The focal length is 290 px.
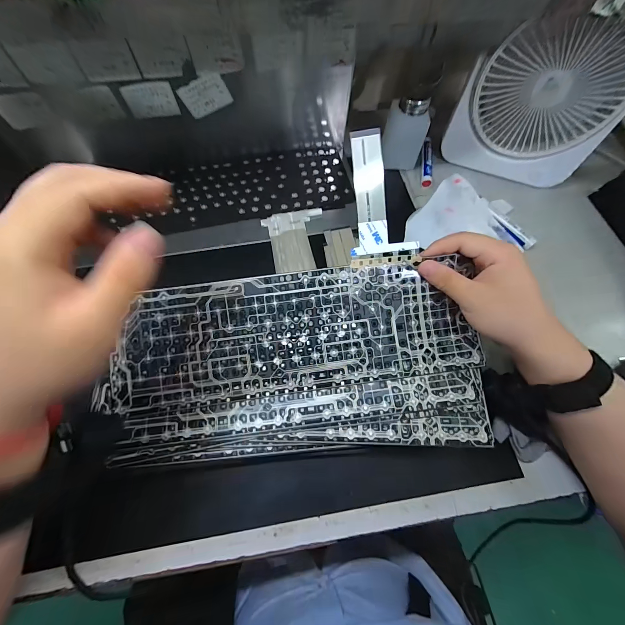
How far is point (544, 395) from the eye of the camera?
0.874ft

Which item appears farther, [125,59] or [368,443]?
[125,59]

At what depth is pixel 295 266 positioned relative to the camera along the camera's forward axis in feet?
1.247

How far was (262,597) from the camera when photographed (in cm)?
36.4

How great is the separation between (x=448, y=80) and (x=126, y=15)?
503 mm

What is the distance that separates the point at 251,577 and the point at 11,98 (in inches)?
27.35

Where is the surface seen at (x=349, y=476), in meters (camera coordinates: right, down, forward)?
(0.037, 0.164, 0.286)

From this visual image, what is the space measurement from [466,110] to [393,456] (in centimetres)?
47.1

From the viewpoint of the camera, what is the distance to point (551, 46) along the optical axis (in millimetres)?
324

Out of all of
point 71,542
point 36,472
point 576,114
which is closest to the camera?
point 36,472

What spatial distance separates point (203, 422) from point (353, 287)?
7.68 inches

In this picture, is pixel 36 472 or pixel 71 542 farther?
pixel 71 542

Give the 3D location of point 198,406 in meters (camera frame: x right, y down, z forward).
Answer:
(-0.111, 0.091, 0.278)

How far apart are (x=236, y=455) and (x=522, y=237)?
1.499ft

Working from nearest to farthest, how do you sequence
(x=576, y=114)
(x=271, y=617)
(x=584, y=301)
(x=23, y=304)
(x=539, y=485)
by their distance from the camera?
(x=23, y=304)
(x=539, y=485)
(x=271, y=617)
(x=576, y=114)
(x=584, y=301)

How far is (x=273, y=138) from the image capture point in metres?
0.484

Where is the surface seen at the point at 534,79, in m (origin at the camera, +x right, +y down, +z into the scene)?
(0.273, -0.288, 0.353)

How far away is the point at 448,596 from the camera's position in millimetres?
394

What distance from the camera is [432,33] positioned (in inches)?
18.62

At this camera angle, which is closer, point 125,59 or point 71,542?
point 71,542

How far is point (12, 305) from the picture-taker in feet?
0.414

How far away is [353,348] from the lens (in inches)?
11.37

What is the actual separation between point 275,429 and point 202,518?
10.3 centimetres
